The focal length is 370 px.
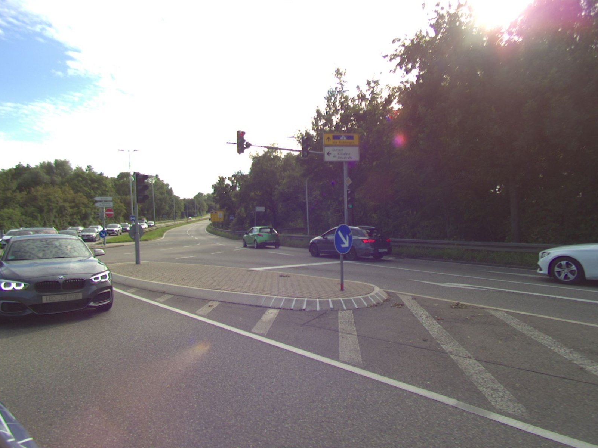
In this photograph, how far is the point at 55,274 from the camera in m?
6.45

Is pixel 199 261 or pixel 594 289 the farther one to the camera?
pixel 199 261

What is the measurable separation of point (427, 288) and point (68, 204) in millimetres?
87724

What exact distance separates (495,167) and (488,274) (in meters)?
7.58

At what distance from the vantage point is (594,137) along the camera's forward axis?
14.3 m

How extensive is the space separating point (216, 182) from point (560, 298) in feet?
186

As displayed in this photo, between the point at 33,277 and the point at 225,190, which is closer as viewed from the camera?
the point at 33,277

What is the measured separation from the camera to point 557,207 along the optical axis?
51.4ft

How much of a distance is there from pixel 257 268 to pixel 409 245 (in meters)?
7.69

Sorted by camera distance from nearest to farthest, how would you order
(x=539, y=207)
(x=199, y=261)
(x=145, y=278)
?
1. (x=145, y=278)
2. (x=199, y=261)
3. (x=539, y=207)

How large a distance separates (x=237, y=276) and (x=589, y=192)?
1427cm

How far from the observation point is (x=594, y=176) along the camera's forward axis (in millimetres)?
15078

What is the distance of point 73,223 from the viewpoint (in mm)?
78556

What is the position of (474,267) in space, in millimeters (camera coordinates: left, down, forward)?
(-6051, 1459, 13057)

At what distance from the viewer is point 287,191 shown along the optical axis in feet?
114

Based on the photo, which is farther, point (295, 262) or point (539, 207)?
point (539, 207)

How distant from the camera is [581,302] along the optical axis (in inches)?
270

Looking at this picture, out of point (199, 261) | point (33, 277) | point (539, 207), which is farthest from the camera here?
point (539, 207)

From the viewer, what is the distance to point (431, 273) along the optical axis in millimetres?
11348

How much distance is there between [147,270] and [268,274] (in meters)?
4.43

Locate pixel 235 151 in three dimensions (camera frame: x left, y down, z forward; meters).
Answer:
(3.21, -3.57, 18.79)

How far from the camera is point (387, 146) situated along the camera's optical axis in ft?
73.9

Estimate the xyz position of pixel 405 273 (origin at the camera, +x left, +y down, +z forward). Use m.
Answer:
(-3.24, 1.45, 11.45)
